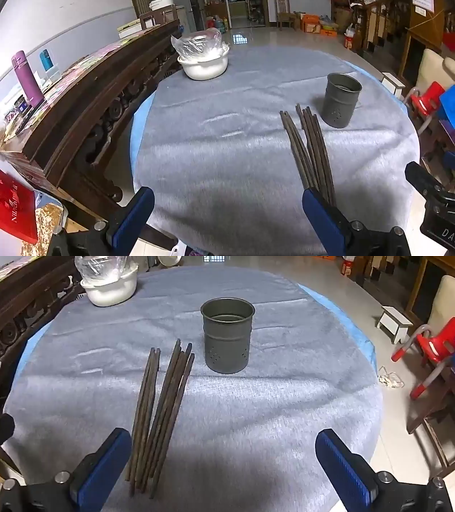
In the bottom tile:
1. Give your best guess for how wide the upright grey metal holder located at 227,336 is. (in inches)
2.8
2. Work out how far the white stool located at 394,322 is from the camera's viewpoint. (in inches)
57.6
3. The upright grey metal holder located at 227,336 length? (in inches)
5.0
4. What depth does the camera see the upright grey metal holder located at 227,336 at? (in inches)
12.6
